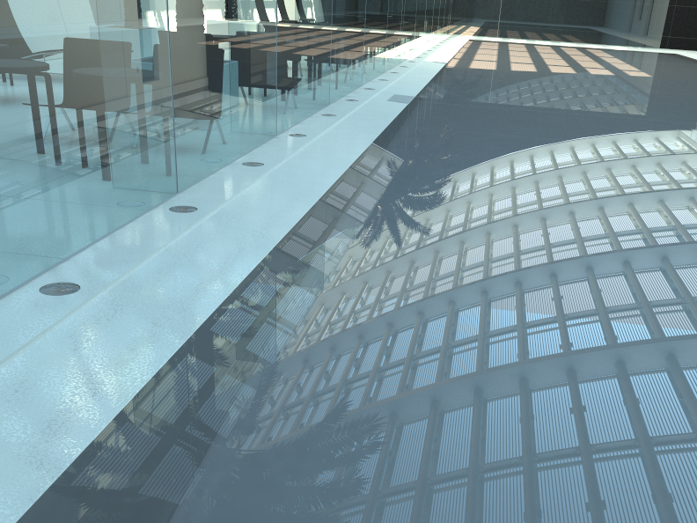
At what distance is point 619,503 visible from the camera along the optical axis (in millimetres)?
2449

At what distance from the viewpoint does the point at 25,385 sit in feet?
9.90

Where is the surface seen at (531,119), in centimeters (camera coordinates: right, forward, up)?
(265, 1143, 202)

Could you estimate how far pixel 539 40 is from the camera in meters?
35.7

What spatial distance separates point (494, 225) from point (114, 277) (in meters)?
2.83

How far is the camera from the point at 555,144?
9390 mm

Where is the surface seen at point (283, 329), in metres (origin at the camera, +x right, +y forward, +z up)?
(-0.31, 3.71, -0.33)

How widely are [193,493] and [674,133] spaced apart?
33.3ft

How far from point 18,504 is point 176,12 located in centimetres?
420

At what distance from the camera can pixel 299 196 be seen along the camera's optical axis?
624 cm

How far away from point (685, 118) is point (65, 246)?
10942 millimetres

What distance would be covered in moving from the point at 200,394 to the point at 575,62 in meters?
23.0

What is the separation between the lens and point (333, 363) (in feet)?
11.1

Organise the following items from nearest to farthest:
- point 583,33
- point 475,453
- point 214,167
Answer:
point 475,453 → point 214,167 → point 583,33

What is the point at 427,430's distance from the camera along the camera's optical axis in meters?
2.86

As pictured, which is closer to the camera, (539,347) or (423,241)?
(539,347)

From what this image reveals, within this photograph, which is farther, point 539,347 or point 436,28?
point 436,28

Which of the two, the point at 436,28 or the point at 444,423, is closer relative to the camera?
the point at 444,423

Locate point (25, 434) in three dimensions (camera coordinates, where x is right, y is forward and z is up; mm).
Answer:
(-1141, 2683, -610)

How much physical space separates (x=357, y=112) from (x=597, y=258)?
250 inches

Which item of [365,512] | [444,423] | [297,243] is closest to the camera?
[365,512]

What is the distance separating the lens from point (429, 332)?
12.4ft

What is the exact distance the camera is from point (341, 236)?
5274 millimetres
